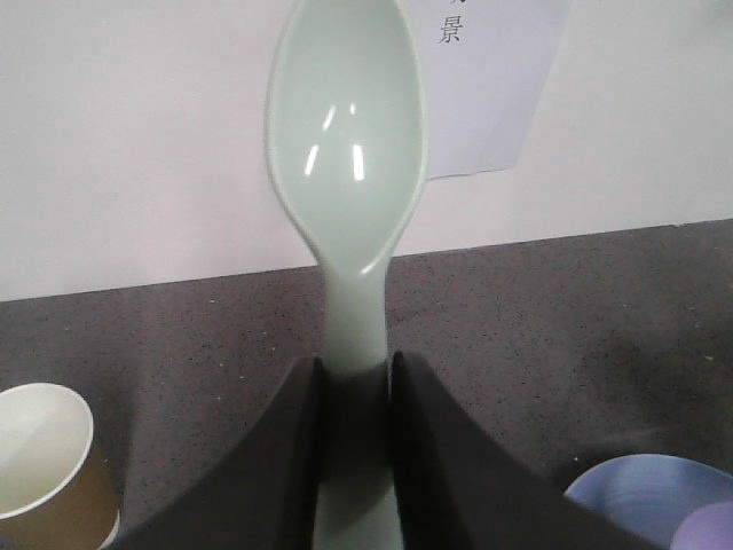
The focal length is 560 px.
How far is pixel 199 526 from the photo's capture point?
0.206ft

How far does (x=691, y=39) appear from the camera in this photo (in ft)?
1.749

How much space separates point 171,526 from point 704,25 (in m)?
0.625

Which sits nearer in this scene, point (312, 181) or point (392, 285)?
point (312, 181)

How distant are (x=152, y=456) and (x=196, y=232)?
22.5 cm

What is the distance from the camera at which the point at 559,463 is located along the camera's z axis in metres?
0.490

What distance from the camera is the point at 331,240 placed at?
0.390 feet

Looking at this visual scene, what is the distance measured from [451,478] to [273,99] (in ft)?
0.282

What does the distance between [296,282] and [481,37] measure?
31.3 centimetres

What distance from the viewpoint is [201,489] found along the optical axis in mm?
72

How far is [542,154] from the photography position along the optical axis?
0.600 m

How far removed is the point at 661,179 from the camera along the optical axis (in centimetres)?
65.3

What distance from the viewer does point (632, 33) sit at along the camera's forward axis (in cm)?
52.0

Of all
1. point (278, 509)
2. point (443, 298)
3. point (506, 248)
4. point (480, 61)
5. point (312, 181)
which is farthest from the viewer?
point (506, 248)

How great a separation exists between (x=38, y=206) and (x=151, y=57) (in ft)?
0.637

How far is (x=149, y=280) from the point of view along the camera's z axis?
0.630 metres

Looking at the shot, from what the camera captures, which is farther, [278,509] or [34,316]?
[34,316]

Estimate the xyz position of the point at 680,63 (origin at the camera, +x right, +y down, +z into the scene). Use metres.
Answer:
(0.317, -0.181, 0.549)

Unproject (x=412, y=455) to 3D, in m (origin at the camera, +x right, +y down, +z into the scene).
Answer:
(0.010, 0.032, 0.089)

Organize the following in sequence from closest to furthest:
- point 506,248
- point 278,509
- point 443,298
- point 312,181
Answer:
point 278,509 < point 312,181 < point 443,298 < point 506,248

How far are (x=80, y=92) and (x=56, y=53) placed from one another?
0.035 meters

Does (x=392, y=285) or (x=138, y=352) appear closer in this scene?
(x=138, y=352)

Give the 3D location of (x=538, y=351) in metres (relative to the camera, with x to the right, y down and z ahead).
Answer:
(0.189, 0.101, 0.574)
